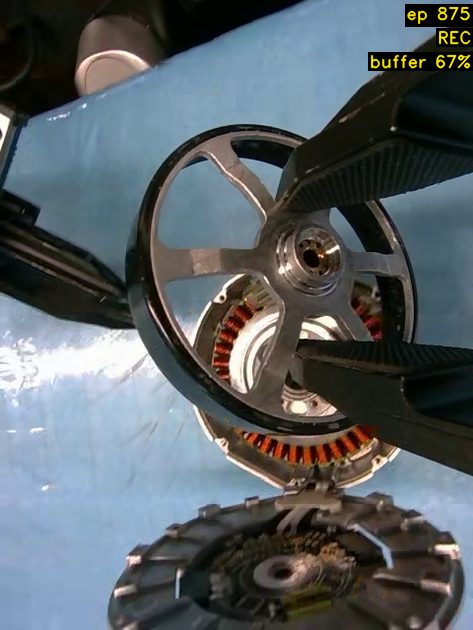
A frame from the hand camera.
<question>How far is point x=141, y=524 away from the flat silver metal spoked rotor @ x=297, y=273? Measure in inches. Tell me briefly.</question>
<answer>The distance is about 8.1 inches.</answer>
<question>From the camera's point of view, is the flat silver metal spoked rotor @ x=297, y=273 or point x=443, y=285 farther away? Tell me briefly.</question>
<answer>Point x=443, y=285 is further.</answer>
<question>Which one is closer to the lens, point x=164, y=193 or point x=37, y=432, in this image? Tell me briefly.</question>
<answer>That would be point x=164, y=193.</answer>
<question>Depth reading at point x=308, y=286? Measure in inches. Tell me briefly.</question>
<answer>Its depth is about 3.9 inches.</answer>
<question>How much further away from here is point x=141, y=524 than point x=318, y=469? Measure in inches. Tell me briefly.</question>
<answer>2.8 inches farther.</answer>
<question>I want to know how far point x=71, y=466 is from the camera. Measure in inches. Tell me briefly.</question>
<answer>Somewhere near 9.7 inches.</answer>
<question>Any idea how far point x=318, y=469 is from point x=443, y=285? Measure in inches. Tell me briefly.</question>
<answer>Somewhere around 3.9 inches.</answer>
